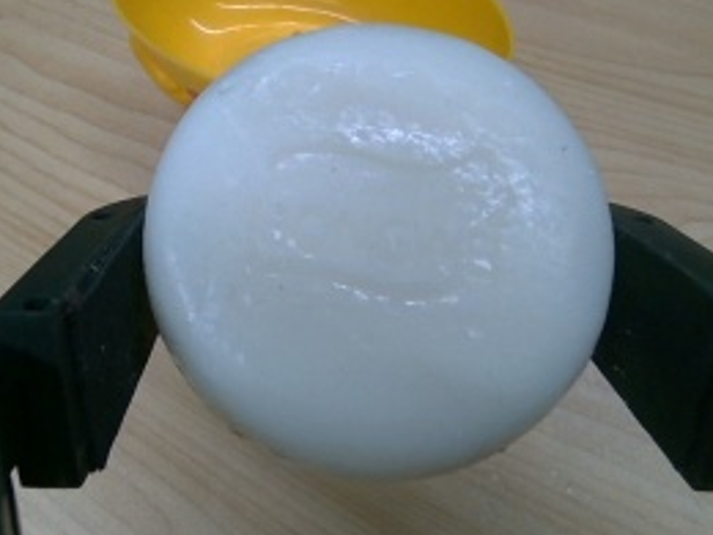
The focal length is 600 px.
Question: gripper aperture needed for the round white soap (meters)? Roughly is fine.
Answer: 0.06 m.

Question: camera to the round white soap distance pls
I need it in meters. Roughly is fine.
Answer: 0.07 m.

